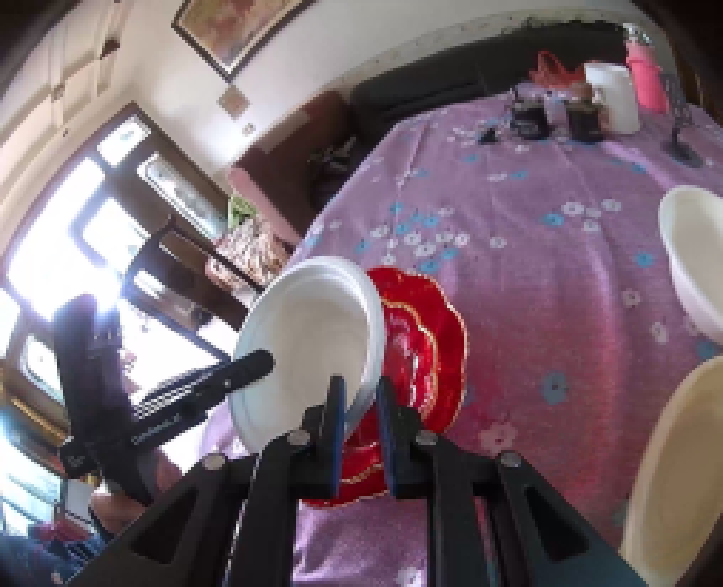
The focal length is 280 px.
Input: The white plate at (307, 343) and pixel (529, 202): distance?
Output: 273 mm.
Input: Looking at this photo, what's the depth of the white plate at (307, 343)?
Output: 194 mm.
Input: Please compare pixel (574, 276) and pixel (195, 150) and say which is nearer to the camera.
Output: Pixel (574, 276).
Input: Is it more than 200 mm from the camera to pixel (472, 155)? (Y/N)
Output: Y.
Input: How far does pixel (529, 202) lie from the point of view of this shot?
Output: 247 mm.
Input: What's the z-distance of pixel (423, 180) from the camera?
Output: 386 mm.
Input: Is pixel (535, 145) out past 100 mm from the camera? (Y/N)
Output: Y.
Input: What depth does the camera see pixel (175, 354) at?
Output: 2548 mm.
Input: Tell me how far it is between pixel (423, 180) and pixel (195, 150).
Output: 3285 mm.
